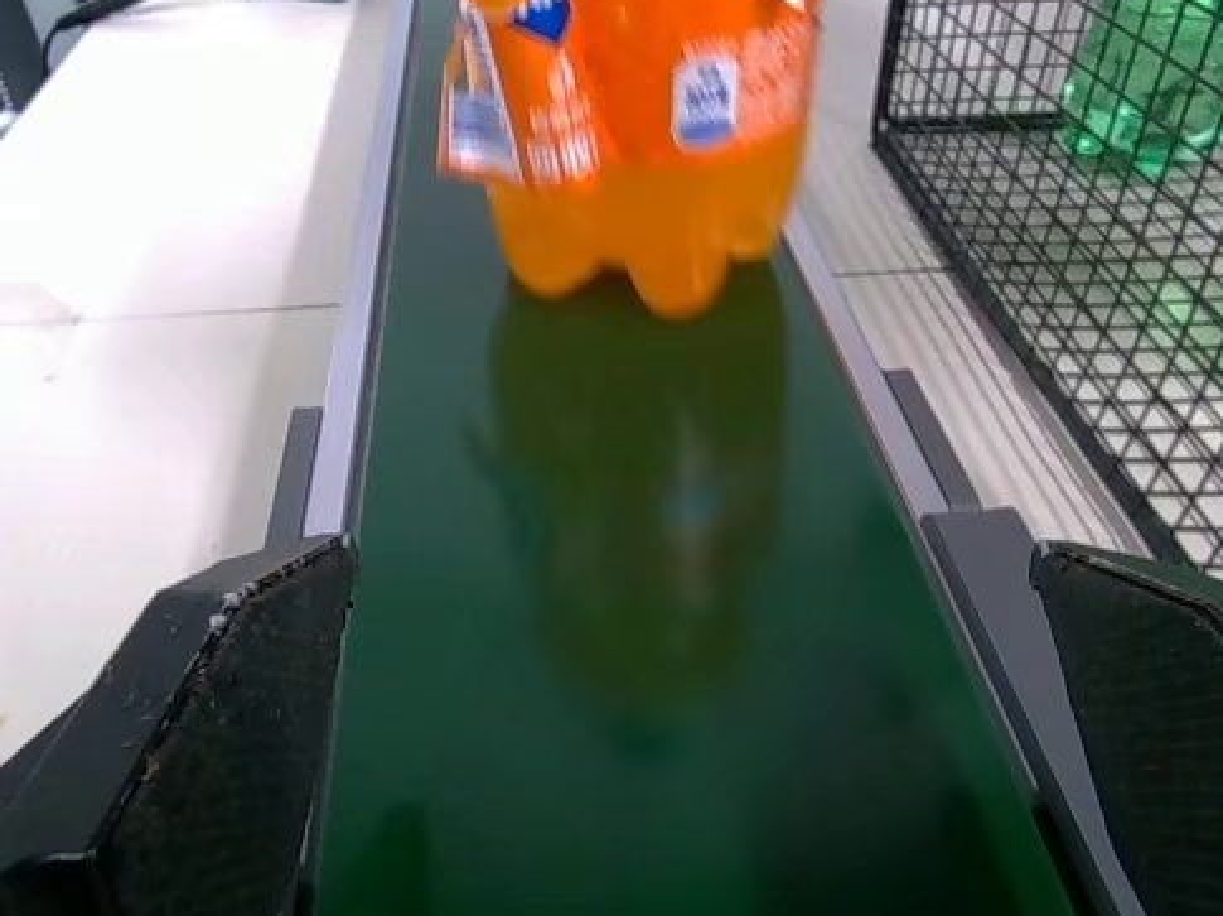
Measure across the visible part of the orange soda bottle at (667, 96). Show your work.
Real size ≈ 6.6 cm
Edge pixels: (443, 90), (809, 101)
Apparent size = √((809 − 443)² + (101 − 90)²) = 366 px
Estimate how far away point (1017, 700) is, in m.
0.127
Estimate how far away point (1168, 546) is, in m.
0.238
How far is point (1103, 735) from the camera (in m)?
0.089
